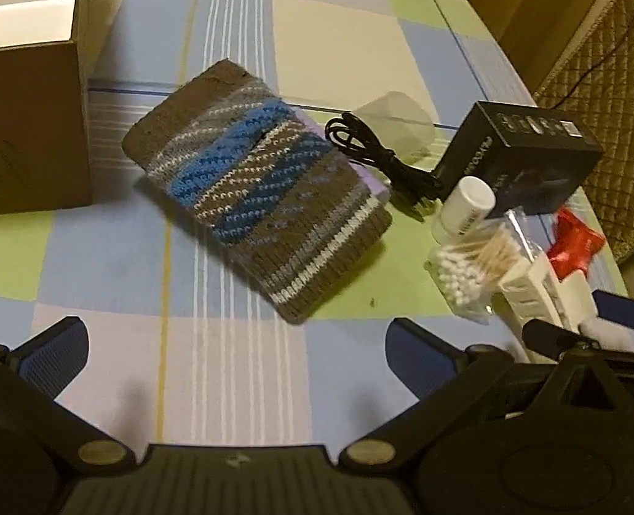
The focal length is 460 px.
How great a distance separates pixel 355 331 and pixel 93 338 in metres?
0.141

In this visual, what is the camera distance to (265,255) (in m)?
0.228

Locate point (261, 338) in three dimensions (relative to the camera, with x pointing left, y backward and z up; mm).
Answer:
(28, -236, -42)

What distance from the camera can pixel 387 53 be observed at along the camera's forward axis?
41.1cm

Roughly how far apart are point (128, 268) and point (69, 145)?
0.241 feet

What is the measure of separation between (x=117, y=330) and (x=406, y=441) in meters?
0.184

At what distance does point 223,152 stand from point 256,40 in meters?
0.191

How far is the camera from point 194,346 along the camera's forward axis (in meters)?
0.223

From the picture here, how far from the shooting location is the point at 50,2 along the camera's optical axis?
315 millimetres

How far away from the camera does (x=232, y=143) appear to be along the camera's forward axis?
233mm

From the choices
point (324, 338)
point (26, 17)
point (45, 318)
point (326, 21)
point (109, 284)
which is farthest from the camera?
point (326, 21)

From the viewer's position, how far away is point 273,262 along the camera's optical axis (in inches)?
9.06

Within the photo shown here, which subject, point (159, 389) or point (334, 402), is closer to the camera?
point (159, 389)

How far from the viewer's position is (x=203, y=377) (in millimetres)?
216

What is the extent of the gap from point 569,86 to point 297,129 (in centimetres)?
81.8

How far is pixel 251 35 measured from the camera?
366mm

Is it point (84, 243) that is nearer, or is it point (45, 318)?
point (45, 318)

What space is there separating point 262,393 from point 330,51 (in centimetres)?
30.4

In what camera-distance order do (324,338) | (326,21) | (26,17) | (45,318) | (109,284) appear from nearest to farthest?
1. (45,318)
2. (109,284)
3. (324,338)
4. (26,17)
5. (326,21)

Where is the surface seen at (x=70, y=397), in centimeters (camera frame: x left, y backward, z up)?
(11.4, -18.8, -7.0)

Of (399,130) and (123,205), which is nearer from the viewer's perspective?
(123,205)

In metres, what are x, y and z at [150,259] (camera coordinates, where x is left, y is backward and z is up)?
(0.090, -0.238, -0.002)

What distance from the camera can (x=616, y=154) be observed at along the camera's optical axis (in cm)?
71.2
